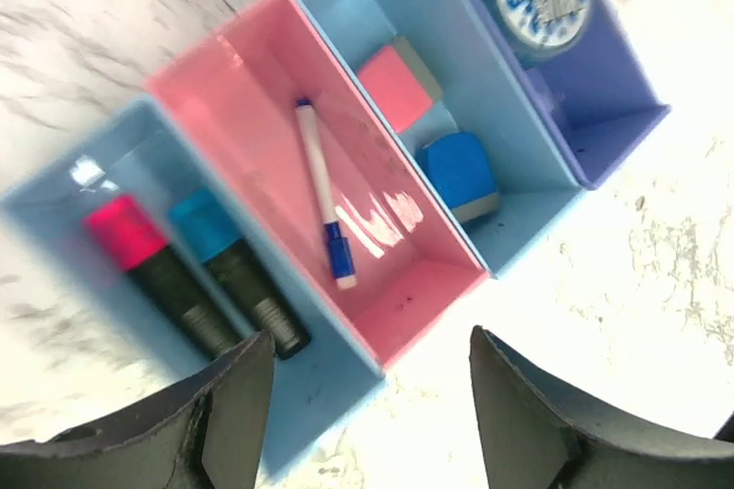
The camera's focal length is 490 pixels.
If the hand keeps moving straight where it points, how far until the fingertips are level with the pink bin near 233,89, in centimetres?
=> 17.3
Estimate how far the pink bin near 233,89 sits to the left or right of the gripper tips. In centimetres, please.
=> left by 7.7
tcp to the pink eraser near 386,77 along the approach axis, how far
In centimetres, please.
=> 18.2
